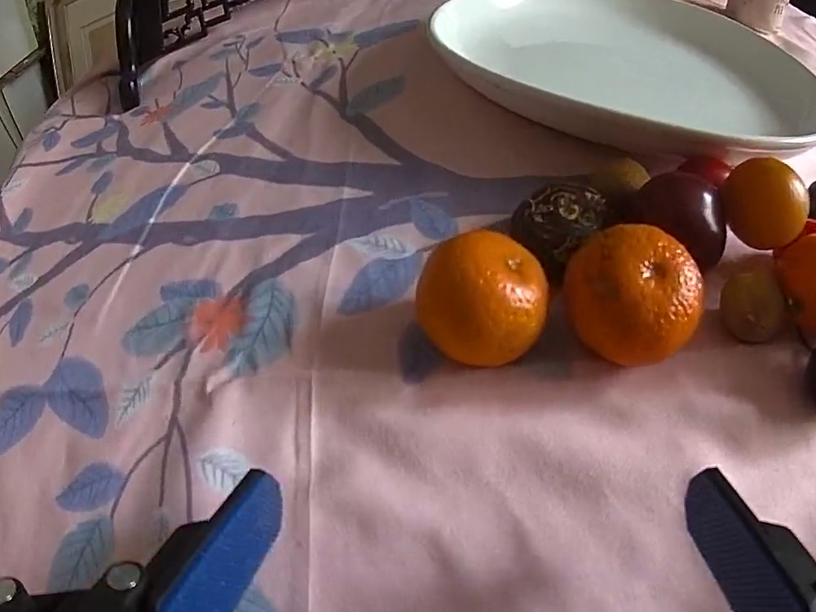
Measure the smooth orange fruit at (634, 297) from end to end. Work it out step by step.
True size ~ 4.4 cm
Edges: (620, 225), (648, 363)
Size in pixels = sqrt((648 - 620)**2 + (363 - 225)**2) = 141 px
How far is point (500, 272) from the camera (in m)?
0.141
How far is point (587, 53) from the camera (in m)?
0.298
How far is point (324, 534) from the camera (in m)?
0.126
